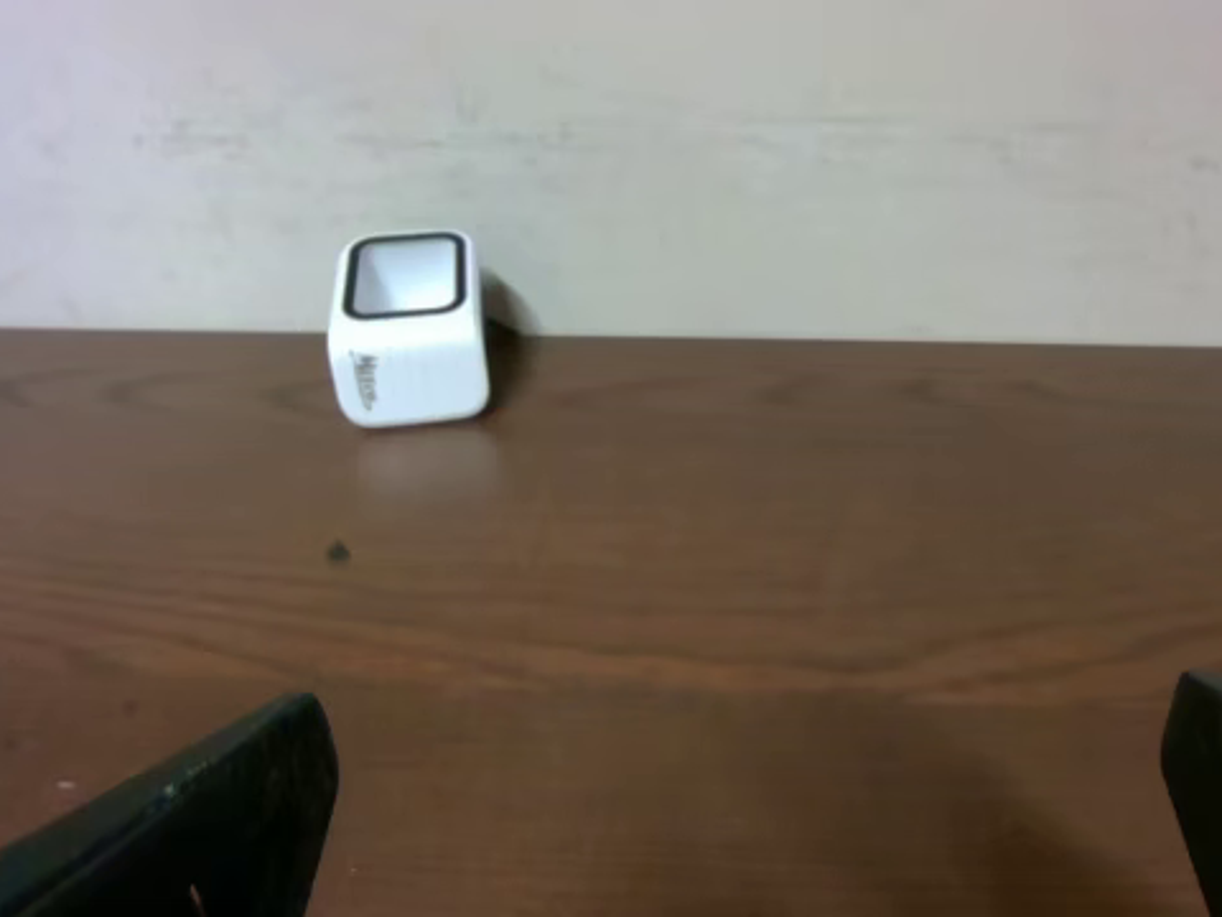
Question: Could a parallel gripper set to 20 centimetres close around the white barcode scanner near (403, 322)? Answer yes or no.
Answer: Yes.

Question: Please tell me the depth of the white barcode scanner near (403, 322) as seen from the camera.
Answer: 0.471 metres.

